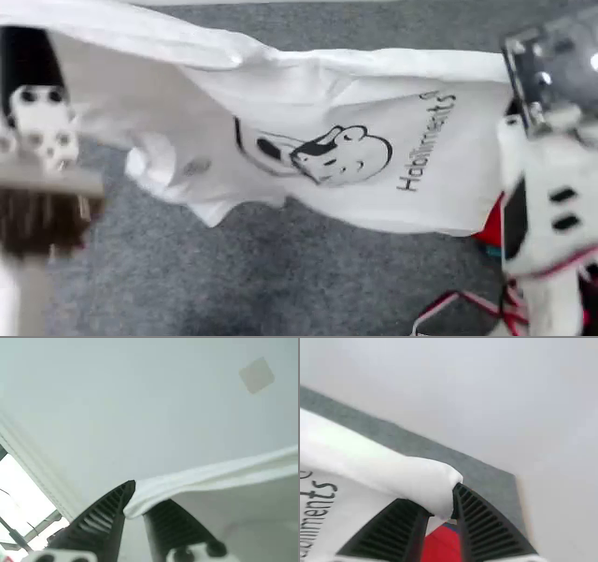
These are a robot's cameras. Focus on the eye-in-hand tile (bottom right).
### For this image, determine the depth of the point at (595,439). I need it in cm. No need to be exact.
57cm.

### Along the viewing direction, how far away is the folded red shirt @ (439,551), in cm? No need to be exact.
44cm.

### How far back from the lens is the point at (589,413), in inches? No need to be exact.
22in.

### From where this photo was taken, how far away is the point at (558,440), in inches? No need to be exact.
24in.

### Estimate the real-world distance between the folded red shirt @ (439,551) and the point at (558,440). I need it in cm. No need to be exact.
40cm.

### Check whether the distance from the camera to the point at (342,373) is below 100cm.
Yes.

